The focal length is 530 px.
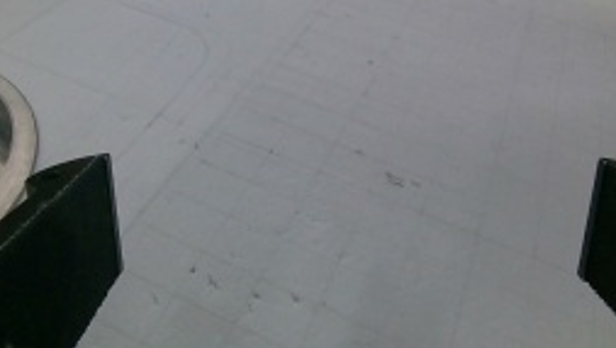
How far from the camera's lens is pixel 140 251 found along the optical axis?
19.7cm

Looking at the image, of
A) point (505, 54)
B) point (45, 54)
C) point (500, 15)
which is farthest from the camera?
point (500, 15)

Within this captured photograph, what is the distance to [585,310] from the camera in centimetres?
20.5

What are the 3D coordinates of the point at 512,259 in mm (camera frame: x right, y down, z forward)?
(83, 34, 217)

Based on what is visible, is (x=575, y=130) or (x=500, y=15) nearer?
(x=575, y=130)

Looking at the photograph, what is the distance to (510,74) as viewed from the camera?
0.301 metres

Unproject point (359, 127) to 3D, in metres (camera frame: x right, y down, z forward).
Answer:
(0.025, -0.023, 0.256)

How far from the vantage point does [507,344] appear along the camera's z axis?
0.630 ft

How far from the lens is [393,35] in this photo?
313 mm

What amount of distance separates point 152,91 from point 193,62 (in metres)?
0.031

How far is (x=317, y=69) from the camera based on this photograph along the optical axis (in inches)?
11.14

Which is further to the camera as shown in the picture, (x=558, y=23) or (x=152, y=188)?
(x=558, y=23)

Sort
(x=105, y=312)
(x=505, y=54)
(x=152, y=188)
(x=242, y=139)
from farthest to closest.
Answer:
(x=505, y=54) → (x=242, y=139) → (x=152, y=188) → (x=105, y=312)

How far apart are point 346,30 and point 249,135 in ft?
0.351

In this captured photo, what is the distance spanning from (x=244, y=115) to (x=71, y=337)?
0.179 metres

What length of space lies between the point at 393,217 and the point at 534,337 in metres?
0.068

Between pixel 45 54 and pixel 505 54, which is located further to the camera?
pixel 505 54

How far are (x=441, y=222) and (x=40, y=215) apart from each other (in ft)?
0.587

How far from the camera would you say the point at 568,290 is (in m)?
0.210

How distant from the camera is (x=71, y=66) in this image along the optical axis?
0.852 ft

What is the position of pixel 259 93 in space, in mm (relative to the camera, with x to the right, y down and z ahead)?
(-24, -41, 264)

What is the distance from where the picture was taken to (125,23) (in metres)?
0.289

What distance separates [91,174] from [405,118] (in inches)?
7.85
